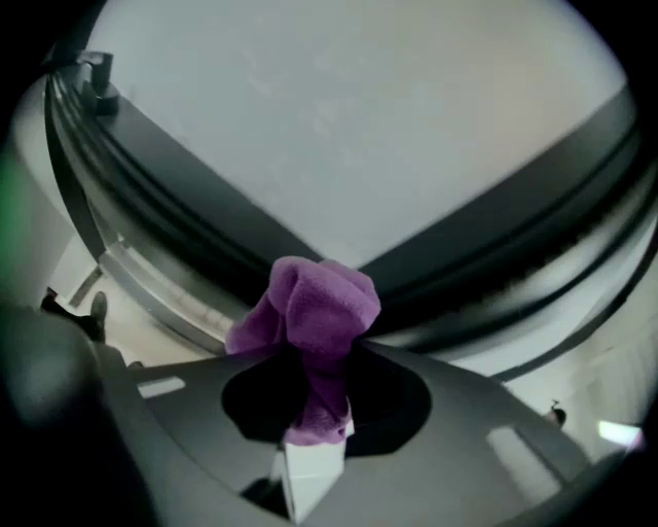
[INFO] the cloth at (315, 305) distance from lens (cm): 9
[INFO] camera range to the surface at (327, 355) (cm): 8
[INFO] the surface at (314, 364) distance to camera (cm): 8
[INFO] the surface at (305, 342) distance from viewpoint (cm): 8
